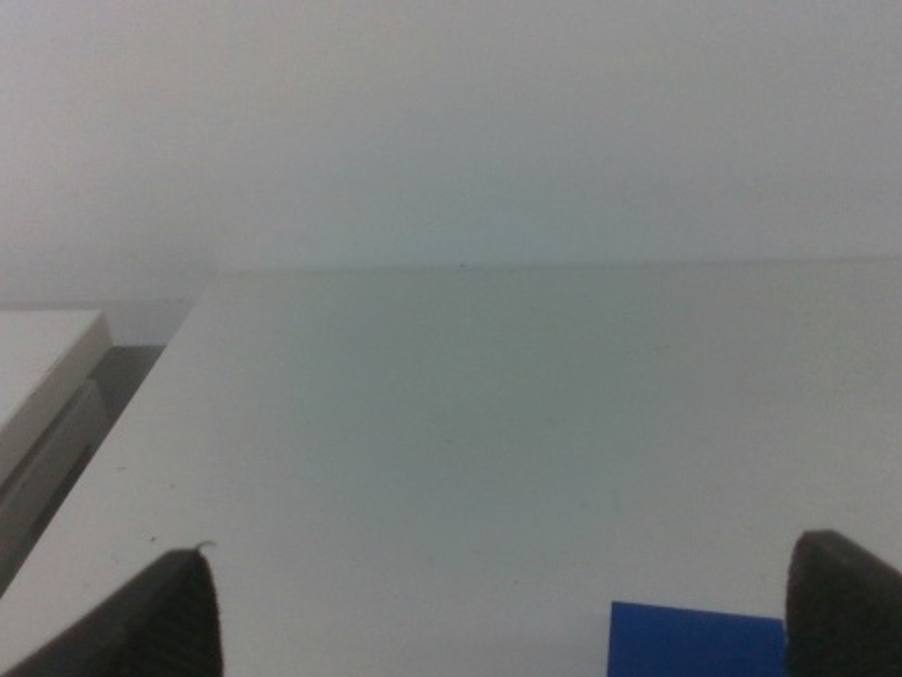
Seen from the wrist camera, the blue cube at column 697, row 673 is offset from the fingertips by 6.0 centimetres right.
The remaining forward travel before the fingers are even with the blue cube at column 697, row 673 is 11.6 centimetres.
